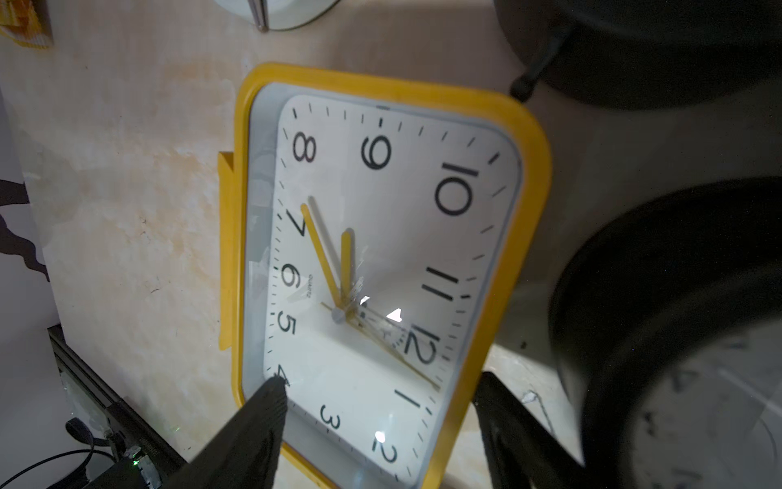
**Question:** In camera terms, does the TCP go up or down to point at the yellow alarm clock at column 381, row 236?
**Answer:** It's up.

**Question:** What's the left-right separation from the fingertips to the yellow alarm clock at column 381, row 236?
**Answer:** Probably 0.1 centimetres left.

